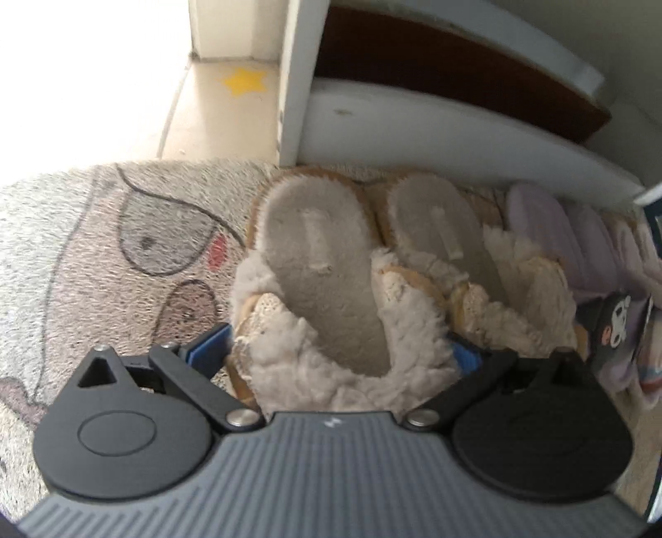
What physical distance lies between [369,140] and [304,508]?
251 mm

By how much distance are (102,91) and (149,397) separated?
353mm

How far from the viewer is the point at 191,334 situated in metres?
0.192

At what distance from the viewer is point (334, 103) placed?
205 millimetres

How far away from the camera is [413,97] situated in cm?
20.4

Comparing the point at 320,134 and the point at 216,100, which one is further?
the point at 216,100

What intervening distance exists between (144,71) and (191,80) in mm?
70

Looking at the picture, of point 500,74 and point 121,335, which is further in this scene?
point 500,74

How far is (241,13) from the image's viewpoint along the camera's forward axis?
0.787 ft

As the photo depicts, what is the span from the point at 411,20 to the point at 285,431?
1.116ft

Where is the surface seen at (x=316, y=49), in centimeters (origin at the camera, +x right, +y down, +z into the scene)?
(-0.8, -12.5, 15.4)

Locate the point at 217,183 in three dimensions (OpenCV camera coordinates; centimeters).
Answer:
(-8.8, -6.0, 22.6)

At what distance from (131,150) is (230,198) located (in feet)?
0.382

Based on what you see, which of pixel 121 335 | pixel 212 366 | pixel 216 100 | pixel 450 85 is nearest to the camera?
pixel 212 366

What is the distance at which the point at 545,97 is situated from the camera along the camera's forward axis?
1.043 ft

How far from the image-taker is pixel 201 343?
0.352 feet

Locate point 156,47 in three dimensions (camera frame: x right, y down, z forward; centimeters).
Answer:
(-21.6, -26.5, 27.2)

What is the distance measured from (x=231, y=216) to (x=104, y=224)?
0.108m

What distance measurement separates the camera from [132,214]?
0.204m

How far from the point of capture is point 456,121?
0.730ft

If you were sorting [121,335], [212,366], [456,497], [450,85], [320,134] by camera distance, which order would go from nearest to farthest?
1. [456,497]
2. [212,366]
3. [121,335]
4. [320,134]
5. [450,85]

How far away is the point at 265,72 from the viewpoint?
0.286m

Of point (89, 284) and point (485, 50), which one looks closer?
point (89, 284)
